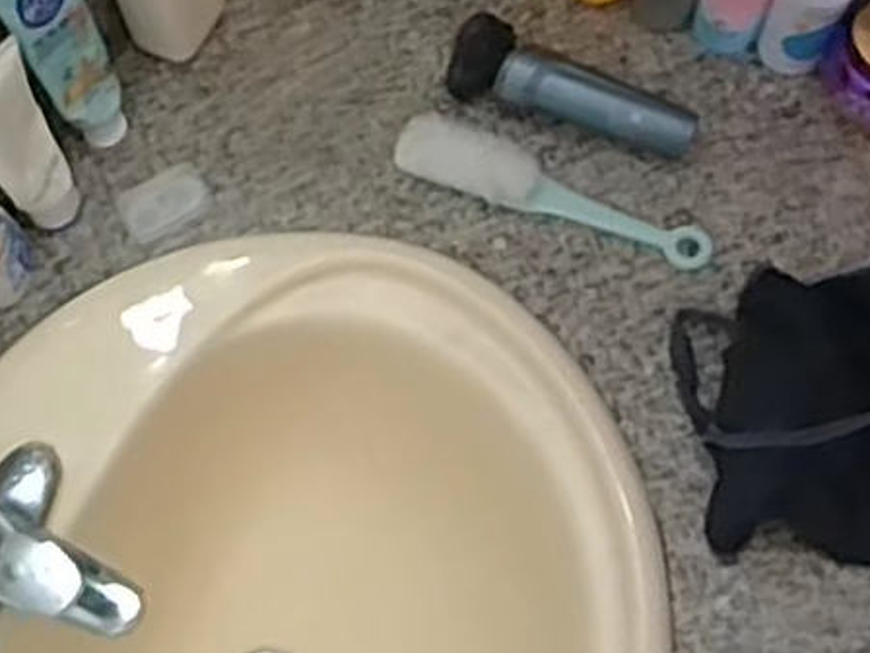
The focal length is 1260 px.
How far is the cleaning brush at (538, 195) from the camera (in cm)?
79.2
